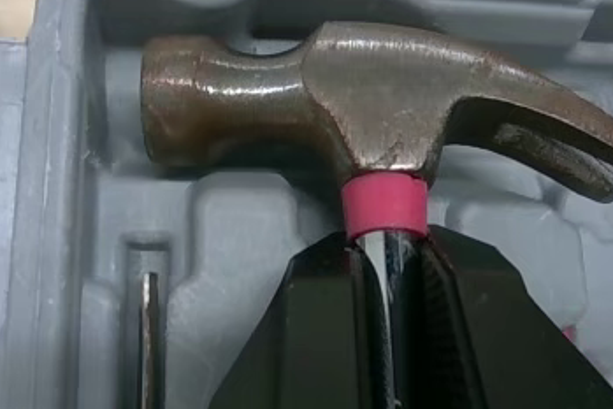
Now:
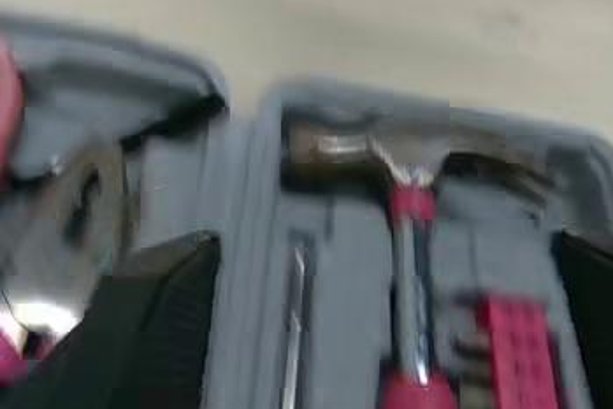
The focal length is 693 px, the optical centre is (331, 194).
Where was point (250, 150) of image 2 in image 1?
[23, 102]
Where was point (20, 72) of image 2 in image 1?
out of view
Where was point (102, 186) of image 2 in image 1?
out of view
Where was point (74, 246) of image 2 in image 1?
out of view
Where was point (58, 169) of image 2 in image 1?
out of view
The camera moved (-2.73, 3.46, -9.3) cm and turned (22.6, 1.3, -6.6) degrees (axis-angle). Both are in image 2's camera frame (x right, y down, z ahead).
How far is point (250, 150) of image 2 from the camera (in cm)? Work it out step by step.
In image 1: (23, 102)
Lens distortion: small
Without the rotation = (23, 102) rotated by (-22.6, -1.3, 6.6) degrees = (-4, 342)
Parallax in x = -4 - 250 = -254 px
Pixels from centre = -4 - 331 = -335 px
Depth = (focal length * move right - pixels from centre * move ahead) / parallax = (693 * (-2.73) - (-335) * (-9.3)) / (-254) = (-1891.89 - 3115.5) / (-254) = -5007.39 / (-254) = 19.7 cm
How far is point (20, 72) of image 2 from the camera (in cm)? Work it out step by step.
In image 1: out of view, so can't triangulate
Depth by eye: about 19.6 cm
